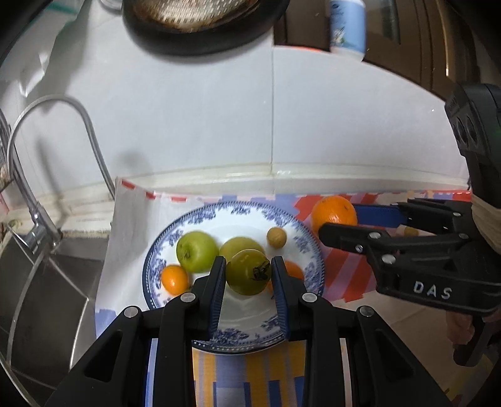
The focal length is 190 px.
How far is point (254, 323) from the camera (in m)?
0.167
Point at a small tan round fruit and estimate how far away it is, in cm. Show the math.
Location: (276, 237)
Edges: (267, 233), (286, 242)
Size in pixels = √((286 - 267)² + (242 - 233)²) = 21 px
True size ≈ 2.7 cm
Distance = focal length · true size / size in pixels = 190 · 2.7 / 21 = 24.4 cm
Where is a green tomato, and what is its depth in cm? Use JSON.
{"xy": [248, 272], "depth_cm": 10.9}
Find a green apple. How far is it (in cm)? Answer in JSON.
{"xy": [196, 255], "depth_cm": 19.6}
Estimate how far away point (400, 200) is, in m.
0.309
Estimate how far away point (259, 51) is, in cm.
19.0
